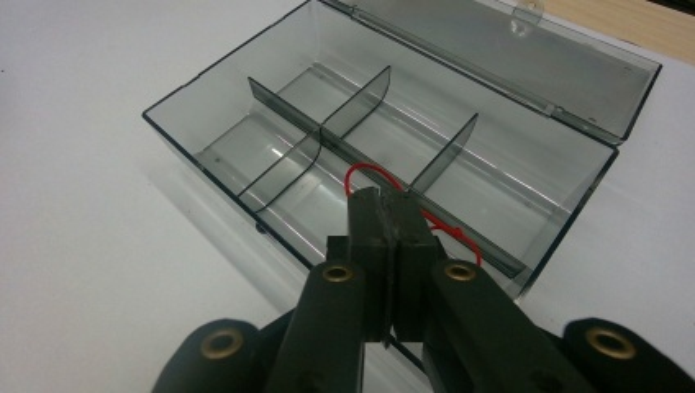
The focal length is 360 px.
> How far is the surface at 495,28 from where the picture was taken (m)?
Roughly 0.258 metres
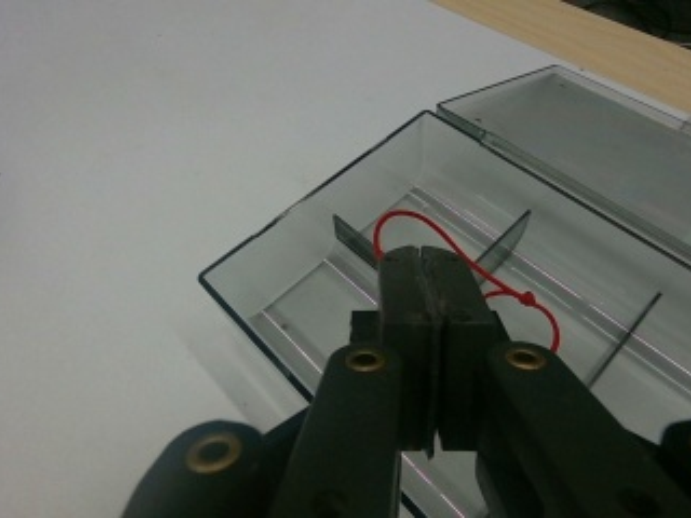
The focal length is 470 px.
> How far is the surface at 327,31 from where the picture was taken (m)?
Roughly 0.342 metres
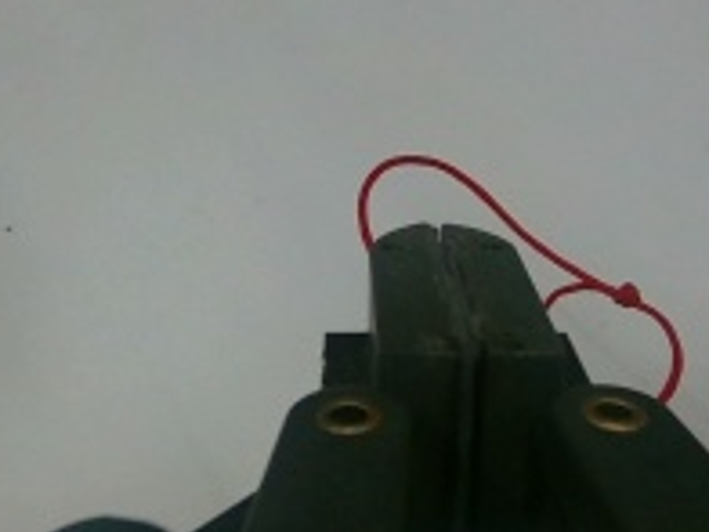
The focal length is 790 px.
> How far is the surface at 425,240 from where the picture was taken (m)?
Roughly 0.105 metres
